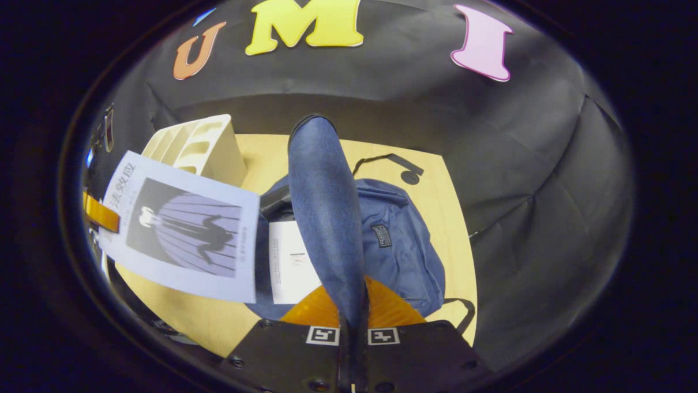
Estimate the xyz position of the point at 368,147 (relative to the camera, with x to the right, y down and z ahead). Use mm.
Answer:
(61, -180, 590)

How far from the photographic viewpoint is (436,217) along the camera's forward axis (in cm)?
43.6

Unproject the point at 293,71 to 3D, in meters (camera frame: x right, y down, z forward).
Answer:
(-0.148, -0.384, 0.388)

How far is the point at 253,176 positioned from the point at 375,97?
40.6 cm

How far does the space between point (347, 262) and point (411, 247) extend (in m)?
0.254

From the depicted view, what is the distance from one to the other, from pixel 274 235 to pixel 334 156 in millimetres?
268

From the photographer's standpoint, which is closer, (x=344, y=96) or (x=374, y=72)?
(x=374, y=72)

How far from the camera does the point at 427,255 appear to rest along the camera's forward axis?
31.2 cm

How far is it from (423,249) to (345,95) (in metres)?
0.455

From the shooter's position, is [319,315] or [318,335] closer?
[318,335]

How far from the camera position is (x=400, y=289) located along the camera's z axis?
269mm

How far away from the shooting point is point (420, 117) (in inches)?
18.59

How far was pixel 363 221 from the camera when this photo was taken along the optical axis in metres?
0.356

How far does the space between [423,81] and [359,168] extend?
0.324m

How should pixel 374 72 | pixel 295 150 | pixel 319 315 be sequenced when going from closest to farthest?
pixel 319 315, pixel 295 150, pixel 374 72

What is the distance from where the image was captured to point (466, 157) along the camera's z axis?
54.6 cm

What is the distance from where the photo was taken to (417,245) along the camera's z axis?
1.071ft

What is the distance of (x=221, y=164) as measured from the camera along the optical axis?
1.130ft

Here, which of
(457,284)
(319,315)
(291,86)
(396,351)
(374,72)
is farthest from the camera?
(291,86)

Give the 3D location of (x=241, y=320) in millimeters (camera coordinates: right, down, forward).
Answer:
(-211, 263, 242)

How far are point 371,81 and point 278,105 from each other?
28.2 centimetres

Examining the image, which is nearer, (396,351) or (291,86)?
(396,351)

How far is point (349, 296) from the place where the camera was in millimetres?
98
